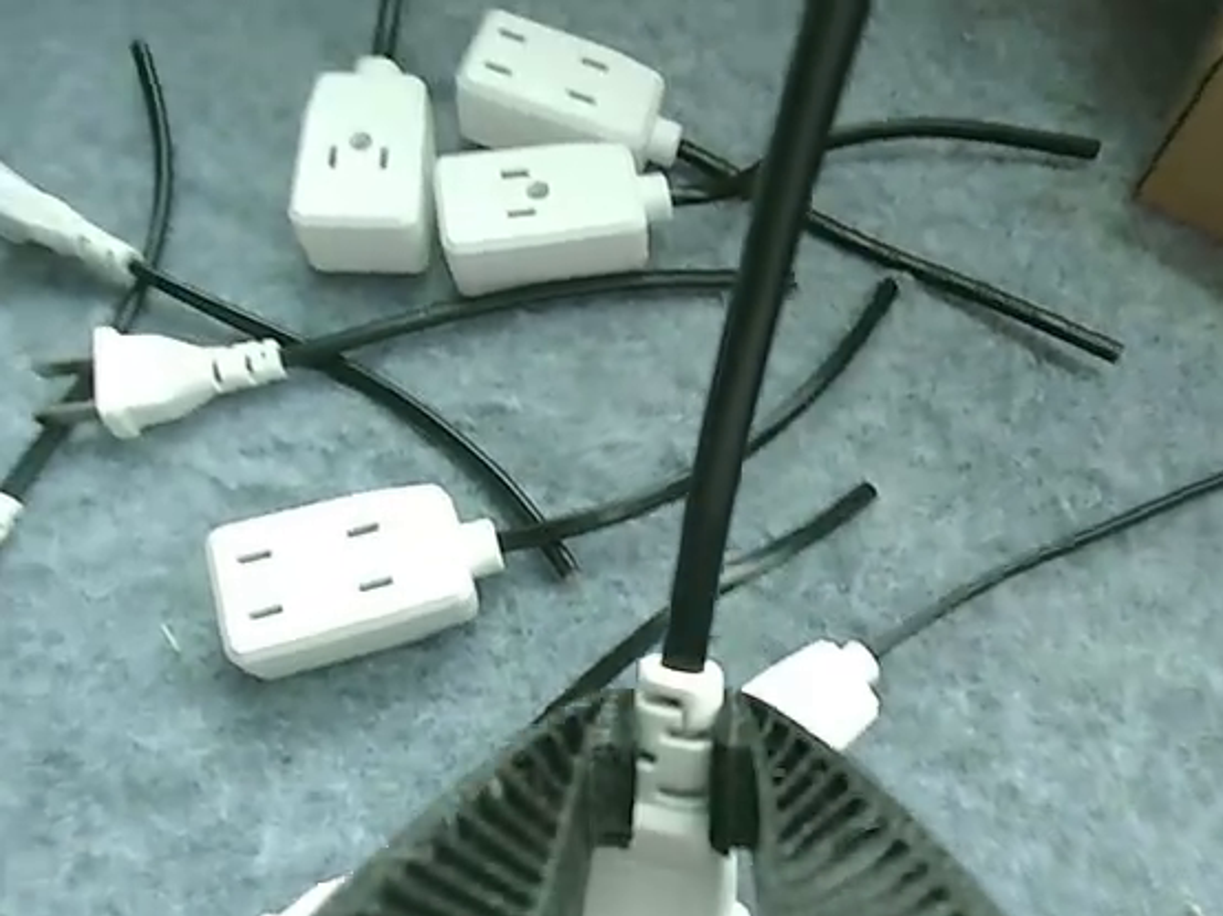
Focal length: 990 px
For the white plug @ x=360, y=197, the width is 3.1 centimeters.
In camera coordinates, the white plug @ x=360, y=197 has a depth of 23.7 centimeters.
